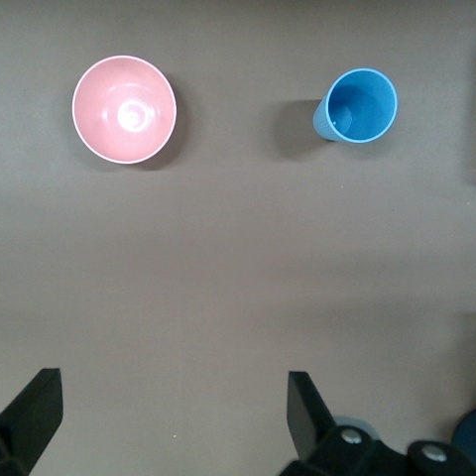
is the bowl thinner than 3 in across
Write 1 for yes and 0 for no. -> 0
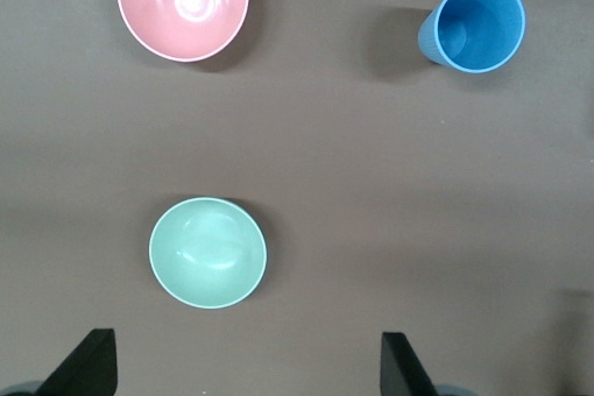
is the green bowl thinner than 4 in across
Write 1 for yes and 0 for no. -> 0
